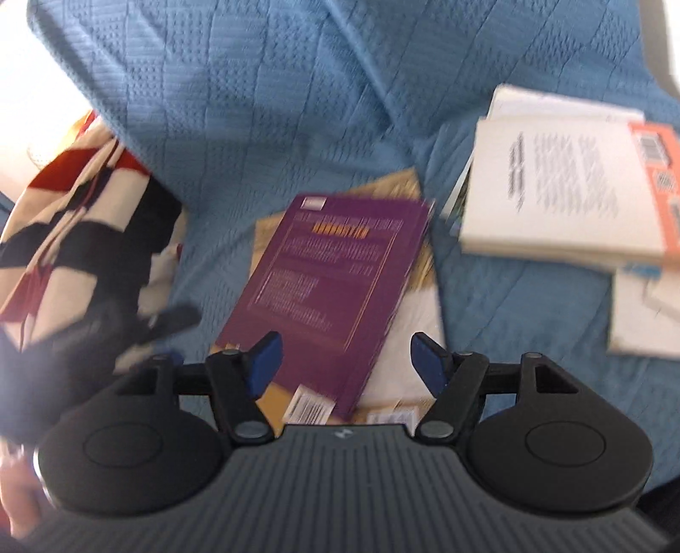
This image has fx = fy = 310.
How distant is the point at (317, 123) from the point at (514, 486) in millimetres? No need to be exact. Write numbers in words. Three hundred eighty-eight millimetres.
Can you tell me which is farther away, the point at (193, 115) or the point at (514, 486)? The point at (193, 115).
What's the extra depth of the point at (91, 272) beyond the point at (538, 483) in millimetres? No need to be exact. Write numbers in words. Two hundred eighty-nine millimetres.
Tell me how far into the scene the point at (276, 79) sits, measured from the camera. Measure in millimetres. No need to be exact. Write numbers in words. Three hundred eight millimetres.
